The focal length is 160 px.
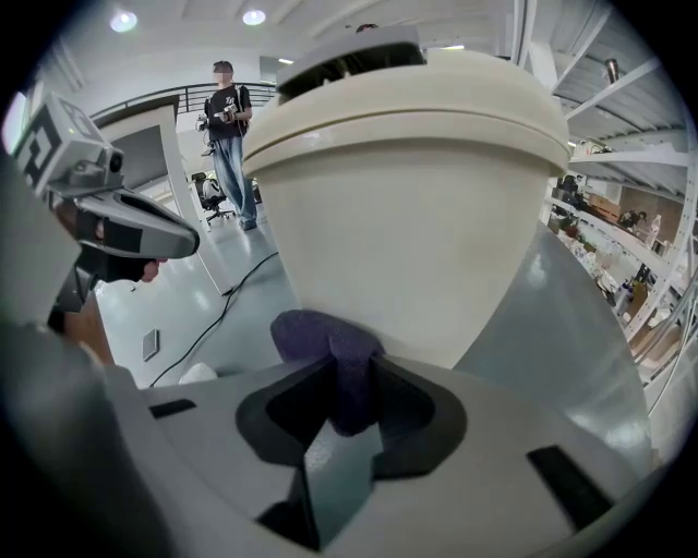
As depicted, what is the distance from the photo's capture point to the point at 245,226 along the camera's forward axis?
59.76 inches

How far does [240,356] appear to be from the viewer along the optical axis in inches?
14.21

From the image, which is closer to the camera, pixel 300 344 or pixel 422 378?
pixel 422 378

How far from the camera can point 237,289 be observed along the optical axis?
618mm

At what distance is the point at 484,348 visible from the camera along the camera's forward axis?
1.065ft

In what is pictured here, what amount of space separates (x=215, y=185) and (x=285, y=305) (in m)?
3.698

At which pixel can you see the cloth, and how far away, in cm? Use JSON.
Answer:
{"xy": [327, 344], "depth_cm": 10.9}

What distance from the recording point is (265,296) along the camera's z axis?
22.38 inches

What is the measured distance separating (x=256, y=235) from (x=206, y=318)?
0.964 meters

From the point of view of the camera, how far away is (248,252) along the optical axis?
3.179 ft

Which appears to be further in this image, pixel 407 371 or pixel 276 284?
pixel 276 284

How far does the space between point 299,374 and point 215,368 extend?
0.460 meters

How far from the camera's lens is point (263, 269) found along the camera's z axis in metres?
0.744

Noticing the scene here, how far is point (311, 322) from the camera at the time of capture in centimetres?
12.2

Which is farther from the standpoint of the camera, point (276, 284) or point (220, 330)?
point (276, 284)

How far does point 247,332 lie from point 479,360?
629 mm

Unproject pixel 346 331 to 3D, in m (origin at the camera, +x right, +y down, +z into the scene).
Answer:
(-0.003, 0.040, 0.110)

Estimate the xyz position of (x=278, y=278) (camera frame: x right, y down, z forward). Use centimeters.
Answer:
(-30.8, 2.1, 66.9)
